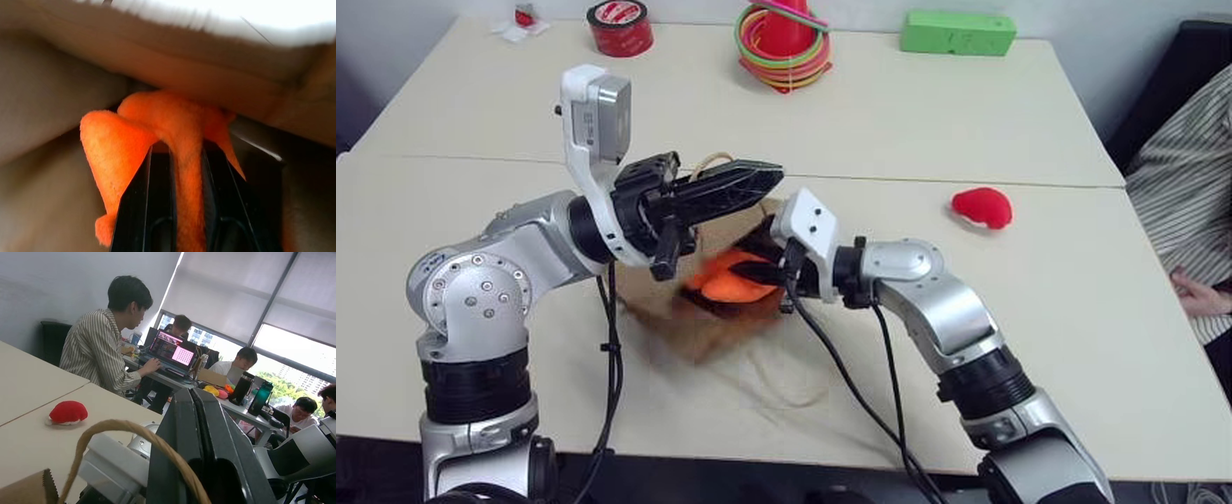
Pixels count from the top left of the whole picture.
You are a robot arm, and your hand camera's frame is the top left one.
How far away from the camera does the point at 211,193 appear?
0.217 ft

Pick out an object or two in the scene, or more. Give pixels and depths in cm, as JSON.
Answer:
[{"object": "bright orange lumpy plush toy", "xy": [157, 141], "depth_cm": 9.1}]

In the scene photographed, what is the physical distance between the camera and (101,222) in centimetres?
9.2

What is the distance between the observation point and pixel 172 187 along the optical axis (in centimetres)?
6.6

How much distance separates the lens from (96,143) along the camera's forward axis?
0.096 meters

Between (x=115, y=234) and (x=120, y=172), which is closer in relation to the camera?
(x=115, y=234)

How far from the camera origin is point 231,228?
6.1 cm

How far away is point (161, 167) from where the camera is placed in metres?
0.072

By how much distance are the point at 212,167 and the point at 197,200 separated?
0.012 meters

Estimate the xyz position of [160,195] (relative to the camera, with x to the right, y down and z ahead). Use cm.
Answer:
(-0.2, 2.0, 6.4)

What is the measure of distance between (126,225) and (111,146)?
0.042m

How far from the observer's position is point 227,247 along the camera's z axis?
6.3 centimetres

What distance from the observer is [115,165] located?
9.2 centimetres

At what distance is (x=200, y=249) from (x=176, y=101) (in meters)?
0.061

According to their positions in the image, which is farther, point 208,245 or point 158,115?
point 158,115

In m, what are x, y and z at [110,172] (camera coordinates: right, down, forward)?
(-0.023, 0.019, 0.091)
